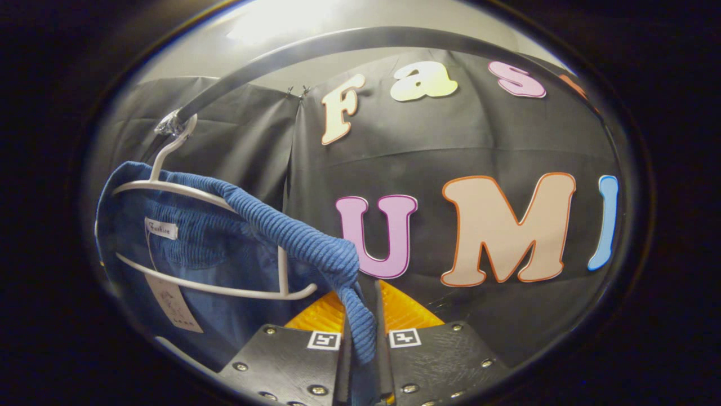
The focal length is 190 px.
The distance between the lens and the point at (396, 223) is 47.5cm.
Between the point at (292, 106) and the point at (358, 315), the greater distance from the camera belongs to the point at (292, 106).
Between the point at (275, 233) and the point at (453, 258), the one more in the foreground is the point at (275, 233).
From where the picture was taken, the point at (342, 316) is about 8.1cm away.
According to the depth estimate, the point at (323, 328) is 6.8cm from the camera.
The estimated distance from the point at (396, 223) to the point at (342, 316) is 40.8cm.
